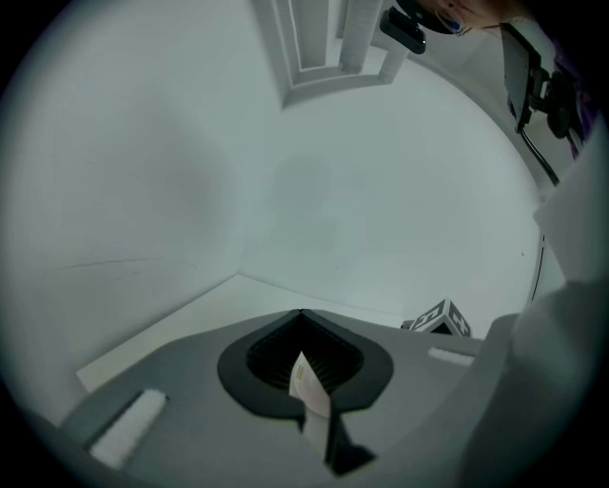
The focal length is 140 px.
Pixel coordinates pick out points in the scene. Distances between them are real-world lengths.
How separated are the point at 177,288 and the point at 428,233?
37.06 inches

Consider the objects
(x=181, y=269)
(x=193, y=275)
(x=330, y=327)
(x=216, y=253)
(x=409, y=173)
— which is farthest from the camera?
(x=409, y=173)

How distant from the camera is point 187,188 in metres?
0.255

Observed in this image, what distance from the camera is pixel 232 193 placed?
17.01 inches

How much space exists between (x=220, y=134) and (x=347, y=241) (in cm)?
55.7

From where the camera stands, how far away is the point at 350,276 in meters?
0.579

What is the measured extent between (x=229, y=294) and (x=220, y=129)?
0.487 metres

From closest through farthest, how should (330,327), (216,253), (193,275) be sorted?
(330,327)
(193,275)
(216,253)

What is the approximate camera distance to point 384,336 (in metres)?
0.064

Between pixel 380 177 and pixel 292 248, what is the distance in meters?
0.483

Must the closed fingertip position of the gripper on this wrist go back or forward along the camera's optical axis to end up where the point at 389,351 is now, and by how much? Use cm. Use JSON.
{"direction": "back", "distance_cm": 5.7}

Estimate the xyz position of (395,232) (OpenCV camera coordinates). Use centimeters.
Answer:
(38.8, -4.7, 55.6)

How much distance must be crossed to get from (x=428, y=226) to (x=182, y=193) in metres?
0.889

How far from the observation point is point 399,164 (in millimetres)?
535

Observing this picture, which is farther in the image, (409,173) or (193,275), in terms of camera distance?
(409,173)

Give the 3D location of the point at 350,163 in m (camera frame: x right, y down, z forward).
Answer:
(0.194, -0.339, 0.550)

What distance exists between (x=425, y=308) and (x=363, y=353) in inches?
32.64

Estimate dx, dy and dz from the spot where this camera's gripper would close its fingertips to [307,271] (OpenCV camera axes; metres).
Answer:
(0.004, 0.063, 0.478)

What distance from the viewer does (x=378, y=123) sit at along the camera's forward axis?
527 millimetres

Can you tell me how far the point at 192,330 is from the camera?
23.6 cm

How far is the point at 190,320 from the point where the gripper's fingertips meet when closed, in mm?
338

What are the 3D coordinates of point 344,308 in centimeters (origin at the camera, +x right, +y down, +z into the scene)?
(16.2, 26.5, 54.3)

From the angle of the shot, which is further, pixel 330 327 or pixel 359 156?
pixel 359 156

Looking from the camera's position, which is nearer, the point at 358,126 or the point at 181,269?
the point at 181,269

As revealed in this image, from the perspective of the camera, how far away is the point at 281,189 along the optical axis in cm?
57.5

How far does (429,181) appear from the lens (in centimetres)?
52.8

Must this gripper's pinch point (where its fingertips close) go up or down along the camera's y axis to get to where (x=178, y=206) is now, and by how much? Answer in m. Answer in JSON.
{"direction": "up", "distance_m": 0.132}
